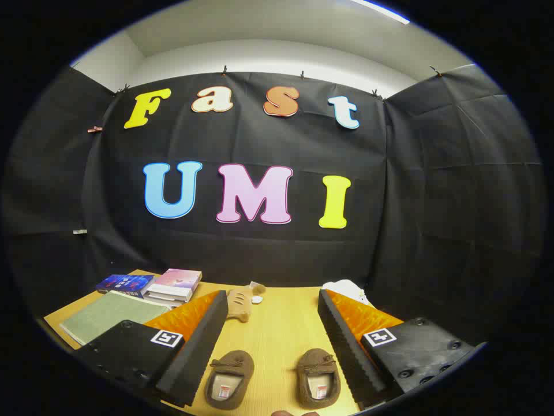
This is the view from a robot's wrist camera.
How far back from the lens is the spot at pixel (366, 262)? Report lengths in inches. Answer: 39.1
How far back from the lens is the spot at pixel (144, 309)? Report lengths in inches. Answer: 12.4
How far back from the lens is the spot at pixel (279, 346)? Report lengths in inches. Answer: 15.0
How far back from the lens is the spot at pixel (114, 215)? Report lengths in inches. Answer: 30.9
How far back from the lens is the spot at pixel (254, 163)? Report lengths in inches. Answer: 34.8
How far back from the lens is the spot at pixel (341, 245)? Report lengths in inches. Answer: 37.7
